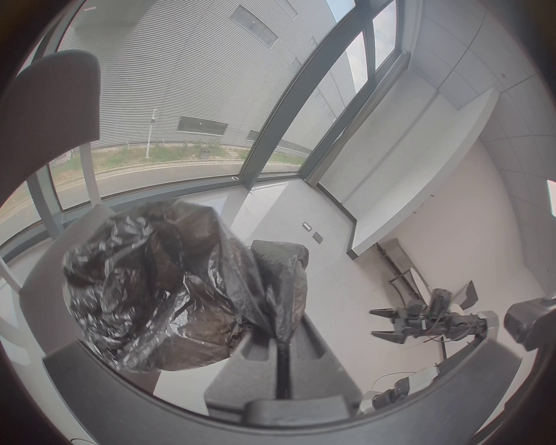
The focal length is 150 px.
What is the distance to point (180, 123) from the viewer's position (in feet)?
2.100

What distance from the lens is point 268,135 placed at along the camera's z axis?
3.839 feet

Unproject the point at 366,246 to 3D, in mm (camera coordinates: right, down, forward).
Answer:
(1050, 272, 1604)

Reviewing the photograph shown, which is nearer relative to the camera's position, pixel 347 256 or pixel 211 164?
pixel 211 164

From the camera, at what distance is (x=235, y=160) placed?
1.248 metres

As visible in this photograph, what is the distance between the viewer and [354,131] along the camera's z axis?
2.030 meters

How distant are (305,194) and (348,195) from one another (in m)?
1.023

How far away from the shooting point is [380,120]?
1.885 meters

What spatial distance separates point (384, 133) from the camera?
6.416 feet

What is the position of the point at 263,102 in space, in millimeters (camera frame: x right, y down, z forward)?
(-106, -913, 937)

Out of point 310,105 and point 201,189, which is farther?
point 310,105

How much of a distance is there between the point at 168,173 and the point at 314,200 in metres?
1.963

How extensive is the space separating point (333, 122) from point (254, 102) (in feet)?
5.719

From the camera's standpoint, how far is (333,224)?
6.930 feet

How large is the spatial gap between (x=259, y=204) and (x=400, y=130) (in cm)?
262.4

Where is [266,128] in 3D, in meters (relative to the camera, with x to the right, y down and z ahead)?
(-0.099, -0.816, 1.154)

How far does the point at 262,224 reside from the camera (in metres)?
1.250

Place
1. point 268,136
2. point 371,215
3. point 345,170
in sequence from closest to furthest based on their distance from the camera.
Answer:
point 268,136
point 371,215
point 345,170

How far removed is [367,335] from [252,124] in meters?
2.029

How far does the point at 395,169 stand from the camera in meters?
2.081

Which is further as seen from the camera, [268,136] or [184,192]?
[268,136]

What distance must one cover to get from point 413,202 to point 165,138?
209.8cm

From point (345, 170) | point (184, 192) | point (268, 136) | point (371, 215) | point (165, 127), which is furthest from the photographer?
point (345, 170)
